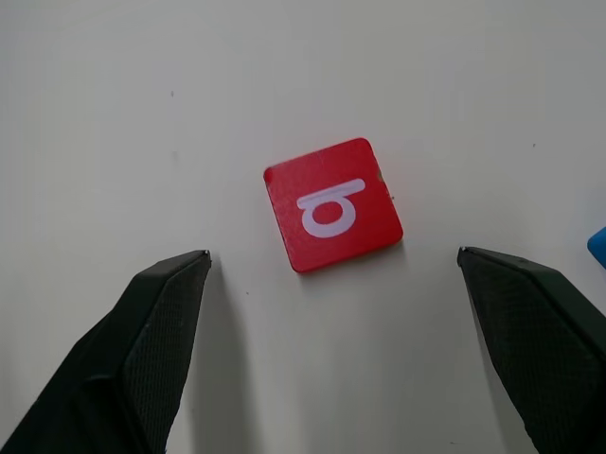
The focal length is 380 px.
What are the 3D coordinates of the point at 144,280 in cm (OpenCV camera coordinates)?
(-3.0, 1.1, 7.3)

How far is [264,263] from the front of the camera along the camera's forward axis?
0.400 ft

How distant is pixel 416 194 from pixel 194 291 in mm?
77

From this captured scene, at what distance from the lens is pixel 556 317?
64 mm

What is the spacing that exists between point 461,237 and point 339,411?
0.065 metres

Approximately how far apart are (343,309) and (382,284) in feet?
0.048

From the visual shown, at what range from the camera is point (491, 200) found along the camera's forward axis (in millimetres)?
120

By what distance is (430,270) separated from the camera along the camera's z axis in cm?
11.6

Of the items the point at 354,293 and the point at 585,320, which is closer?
the point at 585,320

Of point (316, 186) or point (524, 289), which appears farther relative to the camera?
point (316, 186)

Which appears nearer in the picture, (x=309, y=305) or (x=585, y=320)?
(x=585, y=320)

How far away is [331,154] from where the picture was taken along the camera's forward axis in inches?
4.41

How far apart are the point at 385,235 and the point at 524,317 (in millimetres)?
42

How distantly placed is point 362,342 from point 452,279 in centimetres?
3.4

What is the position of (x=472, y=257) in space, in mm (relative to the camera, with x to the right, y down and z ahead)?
(45, 8, 95)

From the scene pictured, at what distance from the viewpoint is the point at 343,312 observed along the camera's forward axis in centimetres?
11.6

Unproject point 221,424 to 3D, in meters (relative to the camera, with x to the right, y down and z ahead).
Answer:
(-0.023, 0.059, 0.111)

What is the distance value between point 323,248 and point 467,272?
0.127ft

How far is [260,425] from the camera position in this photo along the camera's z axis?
11.1 cm

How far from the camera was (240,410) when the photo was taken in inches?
4.42

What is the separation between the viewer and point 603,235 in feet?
0.353
